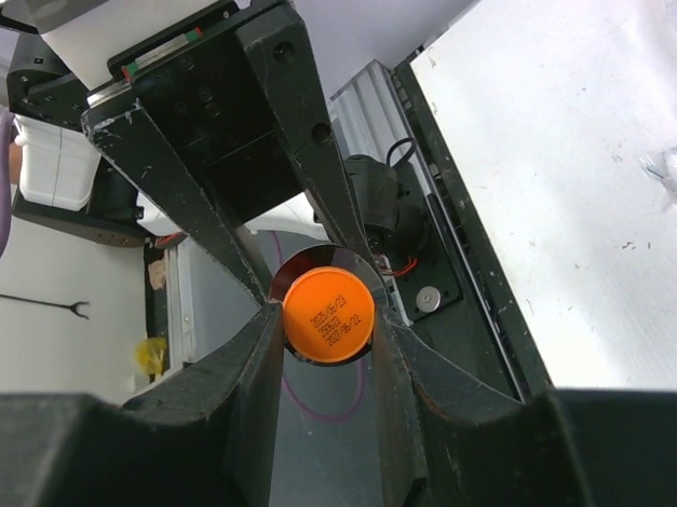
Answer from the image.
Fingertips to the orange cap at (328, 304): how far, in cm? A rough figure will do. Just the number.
1
